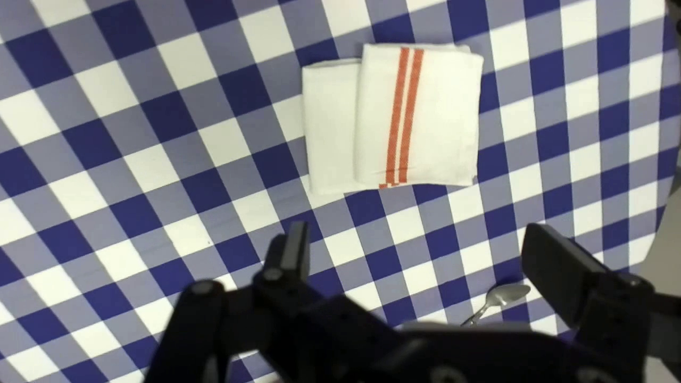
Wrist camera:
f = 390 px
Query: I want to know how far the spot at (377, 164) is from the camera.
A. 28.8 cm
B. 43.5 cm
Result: B
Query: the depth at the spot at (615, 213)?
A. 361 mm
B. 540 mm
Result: B
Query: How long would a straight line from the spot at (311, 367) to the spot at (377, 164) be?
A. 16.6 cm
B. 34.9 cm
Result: B
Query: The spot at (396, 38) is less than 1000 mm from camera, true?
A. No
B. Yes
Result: B
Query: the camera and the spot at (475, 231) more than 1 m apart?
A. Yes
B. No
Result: B
